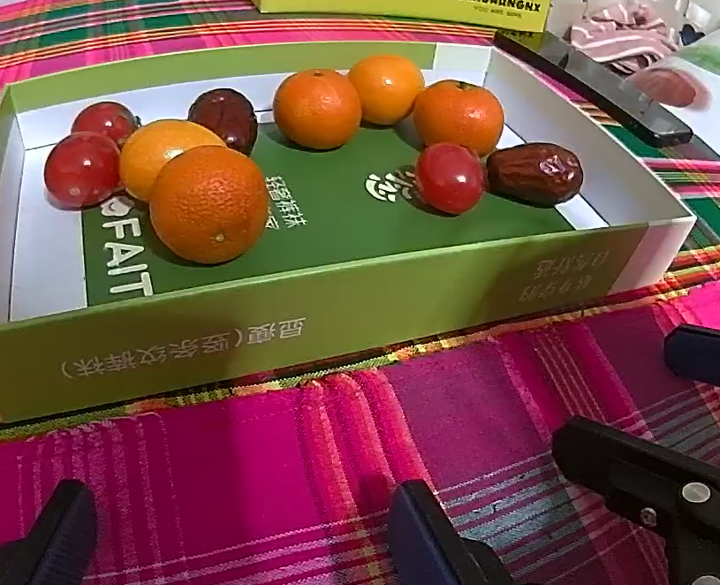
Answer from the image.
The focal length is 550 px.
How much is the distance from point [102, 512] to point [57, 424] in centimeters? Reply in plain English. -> It comes to 2.7 cm.
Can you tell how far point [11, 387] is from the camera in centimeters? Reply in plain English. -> Maybe 10.8 cm.
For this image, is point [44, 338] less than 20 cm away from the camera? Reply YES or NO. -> YES
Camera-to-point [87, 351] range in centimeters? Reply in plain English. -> 11.1 cm or so.
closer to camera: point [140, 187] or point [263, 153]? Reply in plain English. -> Pretty sure it's point [140, 187].
